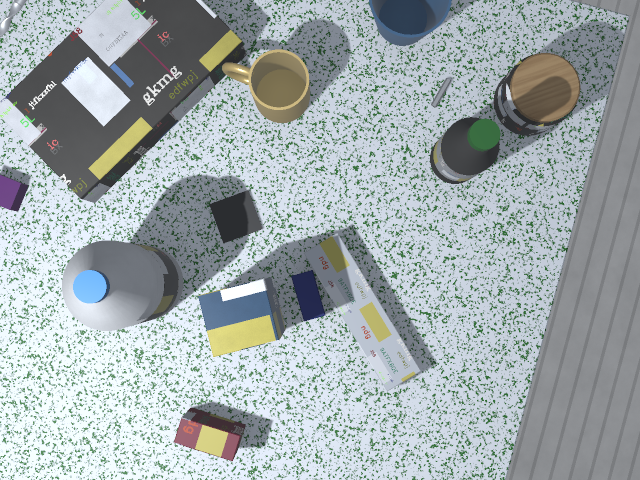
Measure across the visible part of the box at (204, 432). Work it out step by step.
Physical size ~ 6.9 cm
Edges: (179, 424), (239, 443)
Size in the image = sqrt((239 - 179)**2 + (443 - 424)**2) = 63 px
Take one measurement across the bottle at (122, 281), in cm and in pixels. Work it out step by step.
Physical size ~ 8.2 cm
Edges: (122, 242), (122, 327)
Size in the image = 327 - 242 = 85 px
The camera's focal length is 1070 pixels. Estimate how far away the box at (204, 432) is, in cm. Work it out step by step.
Depth = focal length * physical size / size in the image = 1070 * 6.9 / 63 = 117.2 cm
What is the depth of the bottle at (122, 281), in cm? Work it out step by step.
Depth = focal length * physical size / size in the image = 1070 * 8.2 / 85 = 103.2 cm
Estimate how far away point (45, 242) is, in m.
1.266
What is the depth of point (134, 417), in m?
1.260
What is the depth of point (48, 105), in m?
1.192
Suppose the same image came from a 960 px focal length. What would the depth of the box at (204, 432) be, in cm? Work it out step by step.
Depth = focal length * physical size / size in the image = 960 * 6.9 / 63 = 105.1 cm
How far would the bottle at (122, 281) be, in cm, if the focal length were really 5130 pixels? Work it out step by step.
Depth = focal length * physical size / size in the image = 5130 * 8.2 / 85 = 494.9 cm
